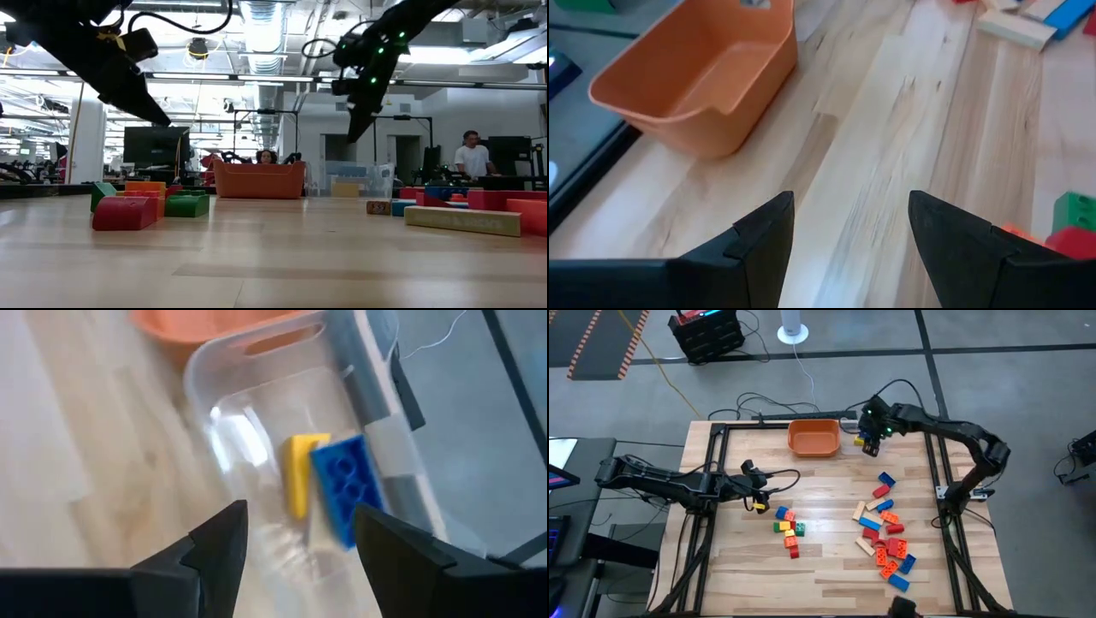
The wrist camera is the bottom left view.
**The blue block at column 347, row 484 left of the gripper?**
No

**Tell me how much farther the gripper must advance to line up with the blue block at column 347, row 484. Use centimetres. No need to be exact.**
Around 8 centimetres to go.

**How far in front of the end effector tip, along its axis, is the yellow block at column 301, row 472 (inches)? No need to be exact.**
About 4 inches, forward only.

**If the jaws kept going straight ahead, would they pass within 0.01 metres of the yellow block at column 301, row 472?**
No

